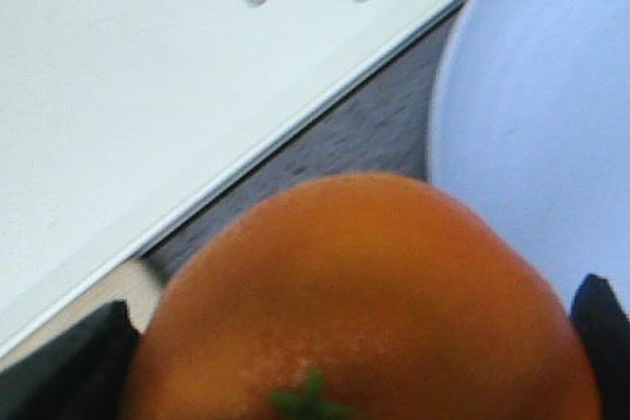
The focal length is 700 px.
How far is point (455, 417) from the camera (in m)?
0.084
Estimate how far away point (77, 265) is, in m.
0.227
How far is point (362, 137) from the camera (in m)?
0.239
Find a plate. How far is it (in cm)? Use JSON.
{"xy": [629, 110], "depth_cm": 23.2}
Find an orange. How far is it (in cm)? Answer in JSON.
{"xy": [359, 311], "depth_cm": 8.7}
